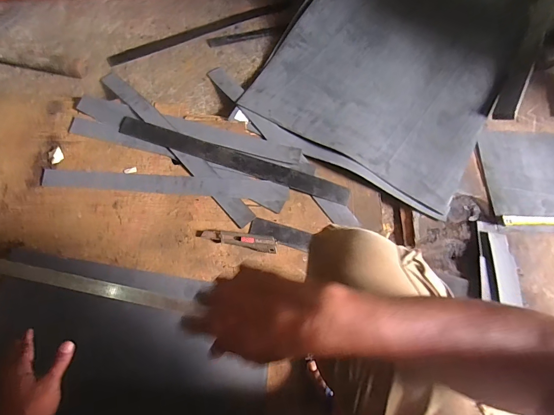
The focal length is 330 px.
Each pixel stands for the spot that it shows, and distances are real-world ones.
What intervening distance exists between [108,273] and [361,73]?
90.3 cm

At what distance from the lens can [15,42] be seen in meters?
0.926

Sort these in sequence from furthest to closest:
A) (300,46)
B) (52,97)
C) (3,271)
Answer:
(300,46), (52,97), (3,271)

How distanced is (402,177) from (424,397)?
0.624 m

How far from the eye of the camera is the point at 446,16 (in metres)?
1.104

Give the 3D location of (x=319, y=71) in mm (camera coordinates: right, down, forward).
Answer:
(120, -403, 1010)

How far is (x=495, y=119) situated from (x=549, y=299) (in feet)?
1.586

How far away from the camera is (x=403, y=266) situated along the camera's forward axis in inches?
15.56

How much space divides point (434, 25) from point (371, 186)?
0.612 m

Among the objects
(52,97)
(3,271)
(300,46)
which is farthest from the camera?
(300,46)

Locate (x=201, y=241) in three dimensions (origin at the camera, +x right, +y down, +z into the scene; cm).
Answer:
(-18.4, 8.2, 79.2)

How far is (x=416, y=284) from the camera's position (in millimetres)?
391

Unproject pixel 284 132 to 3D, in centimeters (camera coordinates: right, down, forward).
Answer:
(1.6, -20.3, 90.9)

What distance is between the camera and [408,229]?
879mm

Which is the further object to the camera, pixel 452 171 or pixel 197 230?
pixel 452 171

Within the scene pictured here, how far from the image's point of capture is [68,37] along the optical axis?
93.1 cm

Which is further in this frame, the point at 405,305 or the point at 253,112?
the point at 253,112

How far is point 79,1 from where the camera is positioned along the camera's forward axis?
3.228ft

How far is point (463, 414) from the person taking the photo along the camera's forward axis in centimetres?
36.9

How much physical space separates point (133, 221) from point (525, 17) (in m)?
1.311

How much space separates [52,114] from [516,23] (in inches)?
54.48

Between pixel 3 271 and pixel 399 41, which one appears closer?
pixel 3 271

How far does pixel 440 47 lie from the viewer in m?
1.085
